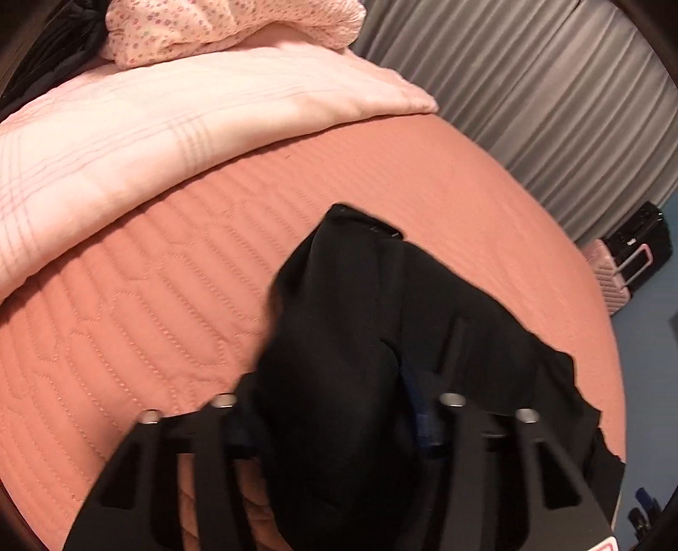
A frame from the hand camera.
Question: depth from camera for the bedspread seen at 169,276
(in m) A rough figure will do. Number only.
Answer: 0.11

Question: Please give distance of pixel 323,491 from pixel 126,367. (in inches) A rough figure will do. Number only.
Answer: 4

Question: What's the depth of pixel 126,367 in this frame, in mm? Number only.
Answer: 76

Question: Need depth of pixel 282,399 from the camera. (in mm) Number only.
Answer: 85

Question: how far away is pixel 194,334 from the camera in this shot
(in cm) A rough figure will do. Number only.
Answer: 10

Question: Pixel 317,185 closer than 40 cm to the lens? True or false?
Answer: True.

